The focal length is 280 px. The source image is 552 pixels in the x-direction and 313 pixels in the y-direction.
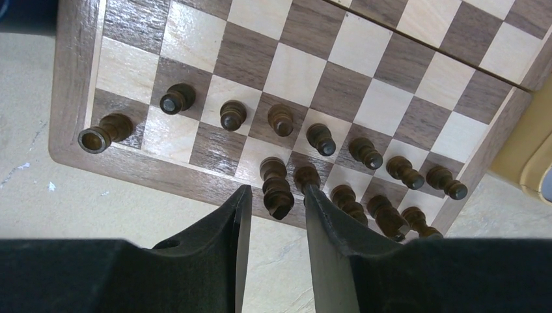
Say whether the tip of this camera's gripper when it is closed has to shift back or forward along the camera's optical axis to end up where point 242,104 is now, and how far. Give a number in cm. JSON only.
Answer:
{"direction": "forward", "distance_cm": 2.2}

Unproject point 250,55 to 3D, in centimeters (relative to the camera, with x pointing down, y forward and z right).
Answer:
(-6.1, 16.2, -1.8)

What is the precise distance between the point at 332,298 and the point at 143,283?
4.8 cm

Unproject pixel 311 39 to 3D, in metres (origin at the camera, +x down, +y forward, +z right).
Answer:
(-0.070, 0.162, 0.017)

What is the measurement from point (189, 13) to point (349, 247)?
147 millimetres

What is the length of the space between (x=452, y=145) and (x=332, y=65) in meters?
0.104

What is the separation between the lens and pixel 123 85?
0.163 metres

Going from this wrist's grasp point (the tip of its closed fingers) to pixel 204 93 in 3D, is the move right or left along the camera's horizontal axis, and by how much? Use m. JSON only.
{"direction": "left", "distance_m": 0.044}

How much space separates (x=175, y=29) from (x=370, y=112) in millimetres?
125

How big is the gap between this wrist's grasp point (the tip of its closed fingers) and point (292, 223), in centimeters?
6.8

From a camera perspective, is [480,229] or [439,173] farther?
[480,229]

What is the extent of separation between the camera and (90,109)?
16.6 cm

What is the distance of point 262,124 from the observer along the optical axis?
0.585ft

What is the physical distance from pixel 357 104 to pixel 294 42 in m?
0.054

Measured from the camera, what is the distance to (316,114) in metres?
0.179

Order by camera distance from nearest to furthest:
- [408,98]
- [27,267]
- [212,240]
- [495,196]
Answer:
[27,267]
[212,240]
[408,98]
[495,196]

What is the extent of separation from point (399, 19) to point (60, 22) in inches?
7.33

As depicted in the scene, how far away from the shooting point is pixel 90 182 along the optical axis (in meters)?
0.208

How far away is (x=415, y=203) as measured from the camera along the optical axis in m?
0.211

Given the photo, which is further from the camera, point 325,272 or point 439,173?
point 439,173

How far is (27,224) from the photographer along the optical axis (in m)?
0.216

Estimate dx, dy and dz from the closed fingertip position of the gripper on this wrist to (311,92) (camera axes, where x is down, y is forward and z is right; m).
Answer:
(-0.057, 0.024, 0.020)

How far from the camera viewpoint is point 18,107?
0.185 meters

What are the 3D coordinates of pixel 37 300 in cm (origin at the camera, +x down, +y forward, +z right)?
(1.5, 3.0, -2.6)

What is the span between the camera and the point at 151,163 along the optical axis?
182 millimetres

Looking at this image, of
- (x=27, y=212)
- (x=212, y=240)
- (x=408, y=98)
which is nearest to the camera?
(x=212, y=240)

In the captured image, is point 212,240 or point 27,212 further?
point 27,212
